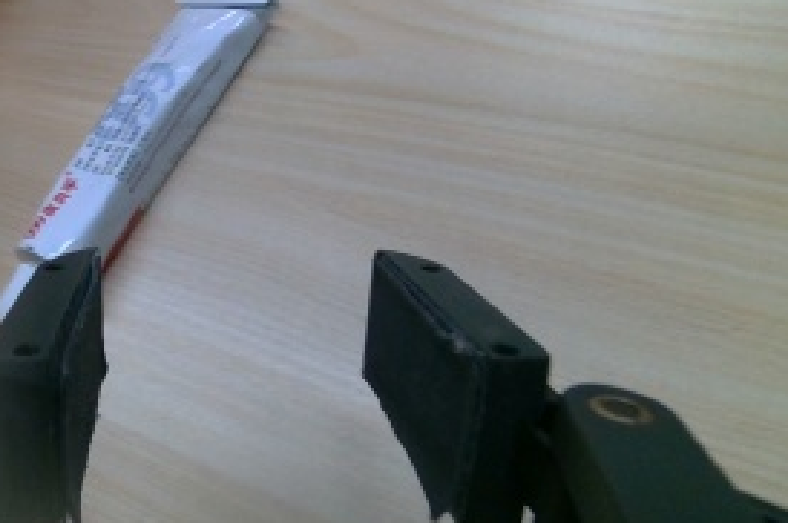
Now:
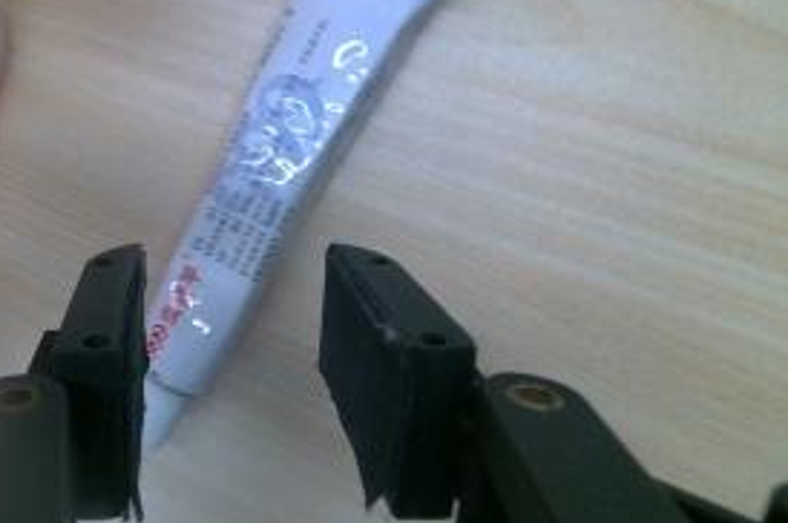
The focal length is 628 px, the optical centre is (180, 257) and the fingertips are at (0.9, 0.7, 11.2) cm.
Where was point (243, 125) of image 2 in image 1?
[119, 93]
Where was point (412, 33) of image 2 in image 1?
[241, 50]
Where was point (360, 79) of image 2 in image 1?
[202, 62]
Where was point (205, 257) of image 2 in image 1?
[83, 172]
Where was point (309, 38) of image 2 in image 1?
[167, 45]
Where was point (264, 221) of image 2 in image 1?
[128, 140]
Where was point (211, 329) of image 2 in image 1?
[82, 217]
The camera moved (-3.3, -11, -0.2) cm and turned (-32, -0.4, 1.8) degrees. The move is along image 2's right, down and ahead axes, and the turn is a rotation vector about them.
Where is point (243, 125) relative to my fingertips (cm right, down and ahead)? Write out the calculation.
In image 1: (119, 93)
Lens distortion: small
Corrected for the turn = (119, 93) rotated by (32, 0.4, -1.8) degrees = (85, -404)
Disparity in y = -404 - 125 = -529 px
Pixels from centre = -404 - 257 = -661 px
Depth = (focal length * move down - pixels from centre * move ahead) / disparity = (628 * (-11) - (-661) * (-0.2)) / (-529) = (-6908 - 132.2) / (-529) = -7040.2 / (-529) = 13.3 cm
Right of the camera = (x - centre x) * depth / focal length = (243 - 180) * 13.3 / 628 = 1.3 cm
Down from the camera = (y - centre y) * depth / focal length = (125 - 257) * 13.3 / 628 = -2.8 cm
From the fingertips = (right, down, depth) - fingertips = (1.3, -2.8, 13.3) - (0.9, 0.7, 11.2) = (0.4, -3.5, 2.1) cm
Would closing now pinch that exact spot? no
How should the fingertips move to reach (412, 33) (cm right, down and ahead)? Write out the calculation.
In image 1: (241, 50)
Lens distortion: small
Corrected for the turn = (241, 50) rotated by (32, 0.4, -1.8) degrees = (259, -502)
Disparity in y = -502 - 33 = -535 px
Pixels from centre = -502 - 257 = -759 px
Depth = (focal length * move down - pixels from centre * move ahead) / disparity = (628 * (-11) - (-759) * (-0.2)) / (-535) = (-6908 - 151.8) / (-535) = -7059.8 / (-535) = 13.2 cm
Right of the camera = (x - centre x) * depth / focal length = (412 - 180) * 13.2 / 628 = 4.9 cm
Down from the camera = (y - centre y) * depth / focal length = (33 - 257) * 13.2 / 628 = -4.7 cm
From the fingertips = (right, down, depth) - fingertips = (4.9, -4.7, 13.2) - (0.9, 0.7, 11.2) = (4.0, -5.4, 2.0) cm
Would closing now pinch that exact spot? no
